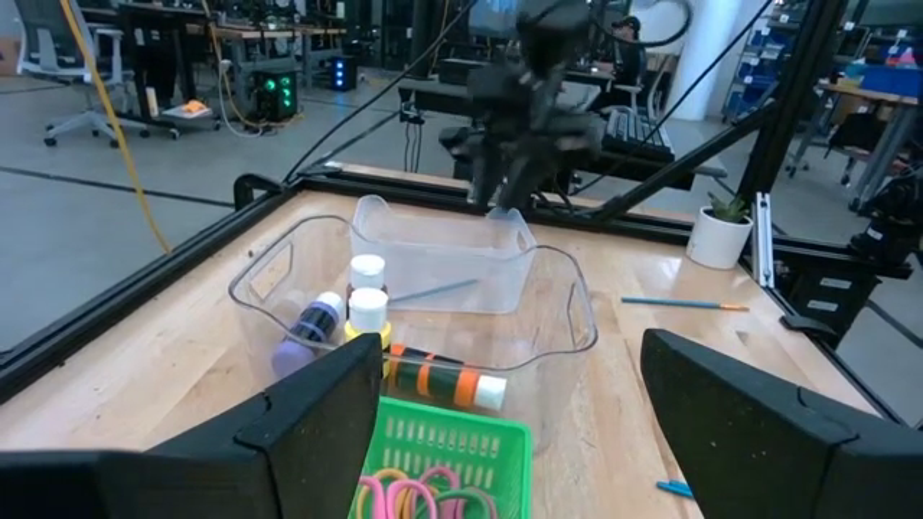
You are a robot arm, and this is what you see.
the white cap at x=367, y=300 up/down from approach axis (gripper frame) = 8.0 cm down
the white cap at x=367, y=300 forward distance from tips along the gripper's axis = 20.2 cm
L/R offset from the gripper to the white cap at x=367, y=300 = 7.9 cm left
